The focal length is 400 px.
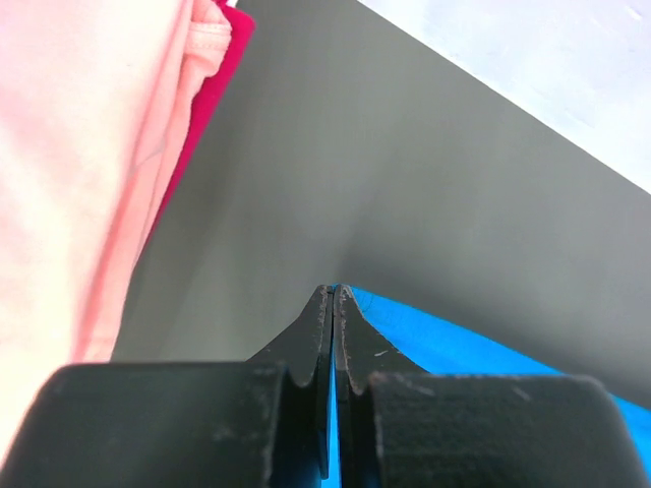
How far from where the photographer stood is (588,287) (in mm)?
320

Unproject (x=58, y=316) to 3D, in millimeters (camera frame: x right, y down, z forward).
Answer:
(-97, 26, 139)

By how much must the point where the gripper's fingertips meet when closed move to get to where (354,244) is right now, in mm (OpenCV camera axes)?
(14, -19, 106)

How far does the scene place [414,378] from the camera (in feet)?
0.11

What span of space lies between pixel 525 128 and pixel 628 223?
0.13m

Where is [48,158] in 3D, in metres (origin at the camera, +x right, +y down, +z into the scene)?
(-0.100, -0.031, 0.139)

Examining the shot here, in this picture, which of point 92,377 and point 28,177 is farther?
point 28,177

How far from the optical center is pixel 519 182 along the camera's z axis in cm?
29.5

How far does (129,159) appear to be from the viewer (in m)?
0.15

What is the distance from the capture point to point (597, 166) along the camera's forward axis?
32.0 cm

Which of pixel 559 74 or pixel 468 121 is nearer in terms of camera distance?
pixel 559 74

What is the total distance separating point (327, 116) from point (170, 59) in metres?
0.11

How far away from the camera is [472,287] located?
0.28m

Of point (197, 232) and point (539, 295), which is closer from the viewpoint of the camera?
point (197, 232)

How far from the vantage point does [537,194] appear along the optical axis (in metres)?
0.30

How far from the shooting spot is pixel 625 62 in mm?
223

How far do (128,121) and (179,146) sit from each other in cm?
3.1

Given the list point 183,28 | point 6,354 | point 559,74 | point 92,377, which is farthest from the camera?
point 559,74

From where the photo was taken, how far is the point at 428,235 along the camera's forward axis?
10.72 inches

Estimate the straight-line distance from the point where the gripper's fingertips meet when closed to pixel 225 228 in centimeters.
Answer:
10.6

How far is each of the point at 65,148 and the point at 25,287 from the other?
50mm

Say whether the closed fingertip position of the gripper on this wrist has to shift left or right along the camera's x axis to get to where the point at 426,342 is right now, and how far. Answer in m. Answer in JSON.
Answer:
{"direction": "right", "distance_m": 0.048}

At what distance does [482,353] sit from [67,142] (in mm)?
218

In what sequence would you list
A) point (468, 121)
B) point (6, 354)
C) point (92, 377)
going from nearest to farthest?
point (92, 377) → point (6, 354) → point (468, 121)

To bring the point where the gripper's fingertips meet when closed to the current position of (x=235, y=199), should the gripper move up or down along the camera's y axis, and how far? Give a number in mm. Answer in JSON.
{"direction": "up", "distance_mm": 45}

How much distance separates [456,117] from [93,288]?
0.796 ft

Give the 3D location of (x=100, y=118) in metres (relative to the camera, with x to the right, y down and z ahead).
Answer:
(-0.085, -0.047, 0.145)
